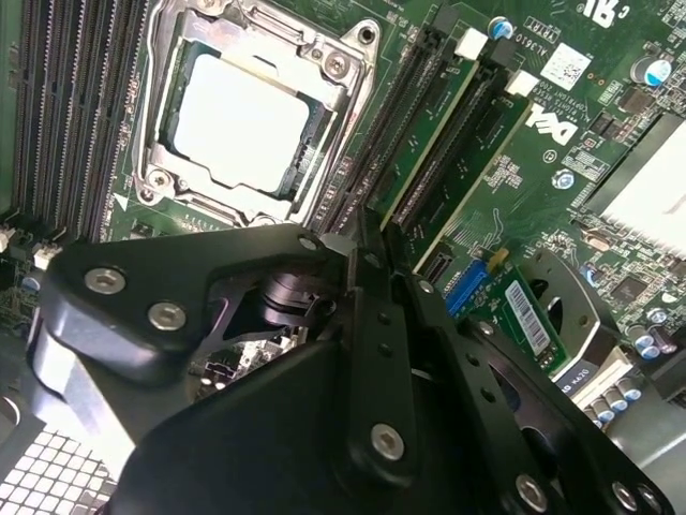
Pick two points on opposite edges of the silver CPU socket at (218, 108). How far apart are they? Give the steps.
Actual size ~ 7.8 cm
Endpoints: (145, 96), (352, 131)
Apparent size = sqrt((352 - 145)**2 + (131 - 96)**2) = 210 px
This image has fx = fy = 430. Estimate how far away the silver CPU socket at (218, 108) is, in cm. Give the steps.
Depth = focal length * actual size / apparent size = 430 * 7.8 / 210 = 16.0 cm
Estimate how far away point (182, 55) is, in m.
0.146
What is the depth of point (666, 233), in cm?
16.0
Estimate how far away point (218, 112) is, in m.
0.153
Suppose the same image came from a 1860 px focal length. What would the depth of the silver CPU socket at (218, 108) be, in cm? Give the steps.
Depth = focal length * actual size / apparent size = 1860 * 7.8 / 210 = 69.1 cm
